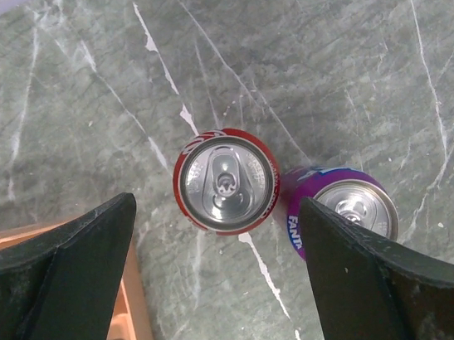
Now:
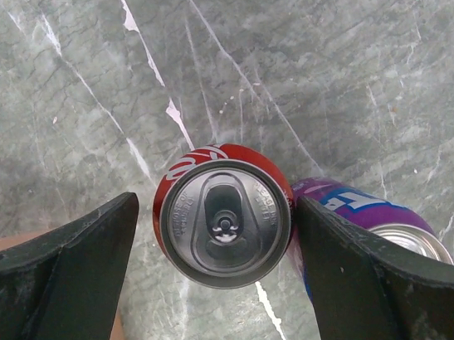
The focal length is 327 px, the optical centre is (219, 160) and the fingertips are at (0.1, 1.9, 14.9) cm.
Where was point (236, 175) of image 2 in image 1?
[233, 148]
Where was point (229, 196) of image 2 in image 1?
[228, 163]
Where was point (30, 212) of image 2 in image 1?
[69, 200]
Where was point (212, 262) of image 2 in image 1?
[217, 212]
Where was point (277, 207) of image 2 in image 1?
[264, 171]
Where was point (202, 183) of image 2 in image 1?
[209, 154]
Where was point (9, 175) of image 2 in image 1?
[53, 169]
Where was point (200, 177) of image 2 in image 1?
[207, 150]
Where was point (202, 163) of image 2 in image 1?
[208, 139]
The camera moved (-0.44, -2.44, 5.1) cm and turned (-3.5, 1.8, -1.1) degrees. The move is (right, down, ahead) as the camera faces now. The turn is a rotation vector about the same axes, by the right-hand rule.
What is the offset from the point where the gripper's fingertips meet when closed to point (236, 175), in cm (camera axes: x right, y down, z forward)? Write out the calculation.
In image 1: (233, 148)
Lens distortion: small
With the camera's turn undone = (233, 148) rotated by (3.5, -1.8, 1.1) degrees = (223, 128)
Shift in y = 128 - 175 = -47 px
Pixels from centre = 128 - 160 = -32 px
Depth = (focal length * move down - pixels from centre * move ahead) / shift = (327 * (-2.44) - (-32) * 5.1) / (-47) = (-797.88 - (-163.2)) / (-47) = -634.68 / (-47) = 13.5 cm
Right of the camera = (x - centre x) * depth / focal length = (236 - 219) * 13.5 / 327 = 0.7 cm
Down from the camera = (y - centre y) * depth / focal length = (175 - 160) * 13.5 / 327 = 0.6 cm
Offset = (right, down, depth) - fingertips = (0.7, 0.6, 13.5) - (0.1, 1.9, 14.9) = (0.6, -1.3, -1.4) cm
Between the fingers? no
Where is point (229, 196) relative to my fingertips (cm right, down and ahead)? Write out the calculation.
In image 1: (228, 163)
Lens distortion: small
With the camera's turn undone = (228, 163) rotated by (3.5, -1.8, 1.1) degrees = (218, 143)
Shift in y = 143 - 196 = -53 px
Pixels from centre = 143 - 160 = -17 px
Depth = (focal length * move down - pixels from centre * move ahead) / shift = (327 * (-2.44) - (-17) * 5.1) / (-53) = (-797.88 - (-86.7)) / (-53) = -711.18 / (-53) = 13.4 cm
Right of the camera = (x - centre x) * depth / focal length = (229 - 219) * 13.4 / 327 = 0.4 cm
Down from the camera = (y - centre y) * depth / focal length = (196 - 160) * 13.4 / 327 = 1.5 cm
Offset = (right, down, depth) - fingertips = (0.4, 1.5, 13.4) - (0.1, 1.9, 14.9) = (0.3, -0.4, -1.5) cm
Between the fingers? maybe
